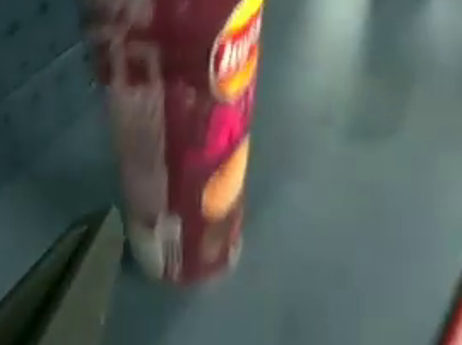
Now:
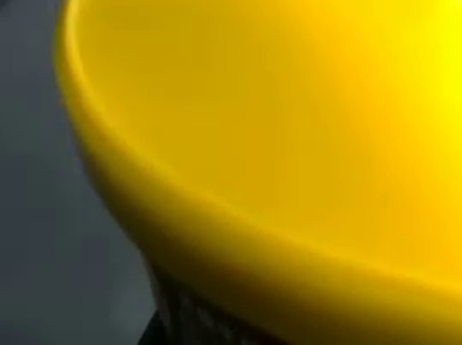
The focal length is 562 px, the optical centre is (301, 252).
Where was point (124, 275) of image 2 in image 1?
[299, 173]
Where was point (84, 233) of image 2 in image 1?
[278, 141]
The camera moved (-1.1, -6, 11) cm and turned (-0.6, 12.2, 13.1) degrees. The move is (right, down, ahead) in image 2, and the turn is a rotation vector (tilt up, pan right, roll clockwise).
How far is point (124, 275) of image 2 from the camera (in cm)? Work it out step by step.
Same point in image 1: (299, 173)
Lens distortion: small
With the camera's turn undone = (299, 173) rotated by (0.6, -12.2, -13.1) degrees = (159, 181)
Disparity in y = 181 - 275 = -94 px
Pixels from centre = 181 - 252 = -71 px
Depth = (focal length · move down - pixels from centre · move ahead) / disparity = (562 · (-6) - (-71) · 11) / (-94) = (-3372 - (-781)) / (-94) = -2591 / (-94) = 27.6 cm
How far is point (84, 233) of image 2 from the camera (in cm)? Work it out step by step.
Same point in image 1: (278, 141)
Lens distortion: small
With the camera's turn undone = (278, 141) rotated by (0.6, -12.2, -13.1) degrees = (129, 153)
Disparity in y = 153 - 233 = -80 px
Pixels from centre = 153 - 252 = -99 px
Depth = (focal length · move down - pixels from centre · move ahead) / disparity = (562 · (-6) - (-99) · 11) / (-80) = (-3372 - (-1089)) / (-80) = -2283 / (-80) = 28.5 cm
